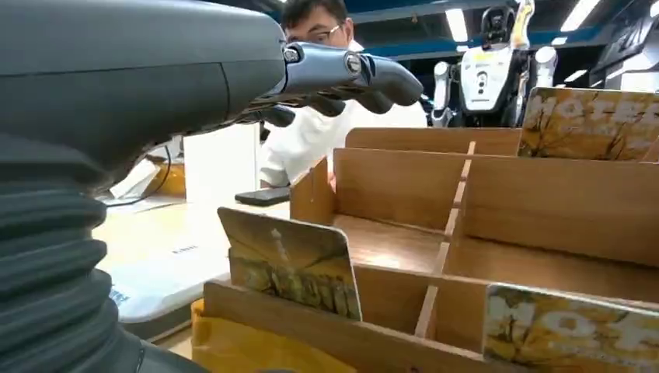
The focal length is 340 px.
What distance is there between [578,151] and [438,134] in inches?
3.23

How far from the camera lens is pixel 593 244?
176mm

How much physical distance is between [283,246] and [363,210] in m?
0.135

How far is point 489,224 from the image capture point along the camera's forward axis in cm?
19.9

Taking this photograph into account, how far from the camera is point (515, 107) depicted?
1621mm

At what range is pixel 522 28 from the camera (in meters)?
1.574

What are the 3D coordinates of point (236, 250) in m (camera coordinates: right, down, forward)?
(-0.035, 0.024, 0.129)

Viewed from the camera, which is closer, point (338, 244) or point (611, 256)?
point (338, 244)

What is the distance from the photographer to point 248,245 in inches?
4.89

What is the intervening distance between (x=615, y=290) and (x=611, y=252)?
2.8cm

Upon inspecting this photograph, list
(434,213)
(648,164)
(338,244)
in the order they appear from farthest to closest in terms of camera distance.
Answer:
(434,213), (648,164), (338,244)

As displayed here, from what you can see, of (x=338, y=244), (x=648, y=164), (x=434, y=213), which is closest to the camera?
(x=338, y=244)

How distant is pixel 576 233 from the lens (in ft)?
0.586

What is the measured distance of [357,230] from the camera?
0.232 m

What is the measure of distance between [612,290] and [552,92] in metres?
0.095

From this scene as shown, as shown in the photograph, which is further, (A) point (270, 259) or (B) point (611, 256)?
(B) point (611, 256)

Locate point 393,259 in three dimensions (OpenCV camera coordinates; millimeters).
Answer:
(38, 41, 196)

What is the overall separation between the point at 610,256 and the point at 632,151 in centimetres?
5.5

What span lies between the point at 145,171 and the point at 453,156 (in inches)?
24.36

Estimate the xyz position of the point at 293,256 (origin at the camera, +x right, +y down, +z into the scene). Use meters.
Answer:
(-0.012, 0.023, 0.116)

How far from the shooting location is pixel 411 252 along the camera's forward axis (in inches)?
7.96

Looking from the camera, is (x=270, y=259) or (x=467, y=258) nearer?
(x=270, y=259)

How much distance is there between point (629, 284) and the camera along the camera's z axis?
0.158 meters
